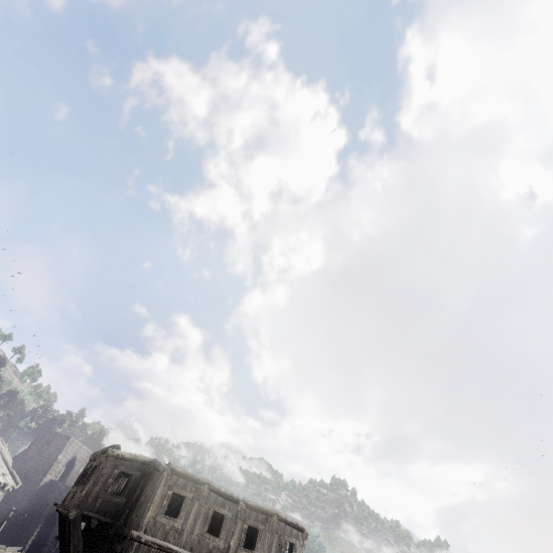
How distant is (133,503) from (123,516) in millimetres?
622

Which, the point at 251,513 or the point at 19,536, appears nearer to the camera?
the point at 251,513

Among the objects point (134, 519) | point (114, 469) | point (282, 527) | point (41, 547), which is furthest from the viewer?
point (41, 547)

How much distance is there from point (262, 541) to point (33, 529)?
32.8m

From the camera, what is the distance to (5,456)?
28.5 meters

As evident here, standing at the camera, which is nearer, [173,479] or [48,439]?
[173,479]

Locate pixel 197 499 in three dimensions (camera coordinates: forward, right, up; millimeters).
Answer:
(15209, -3903, -10914)

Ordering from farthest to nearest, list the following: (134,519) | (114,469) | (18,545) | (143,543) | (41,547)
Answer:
(41,547)
(18,545)
(114,469)
(134,519)
(143,543)

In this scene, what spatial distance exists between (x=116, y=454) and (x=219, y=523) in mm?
6204

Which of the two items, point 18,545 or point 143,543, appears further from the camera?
point 18,545

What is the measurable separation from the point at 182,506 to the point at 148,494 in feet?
5.57

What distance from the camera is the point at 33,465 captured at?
35.7 metres

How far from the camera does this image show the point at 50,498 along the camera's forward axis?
34.3 meters

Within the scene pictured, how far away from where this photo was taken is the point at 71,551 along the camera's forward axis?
13250 mm

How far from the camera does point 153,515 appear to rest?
1377 centimetres

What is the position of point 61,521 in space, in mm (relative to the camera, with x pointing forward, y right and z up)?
(16583, -11724, -13360)

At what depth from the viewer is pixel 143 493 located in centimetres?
1497

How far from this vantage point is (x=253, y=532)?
17802 millimetres

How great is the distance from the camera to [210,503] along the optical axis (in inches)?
608

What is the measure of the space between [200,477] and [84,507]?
209 inches

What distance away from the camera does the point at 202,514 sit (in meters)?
15.0

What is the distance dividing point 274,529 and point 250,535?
2.10 meters

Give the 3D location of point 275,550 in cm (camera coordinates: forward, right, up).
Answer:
(1620, -13, -1421)
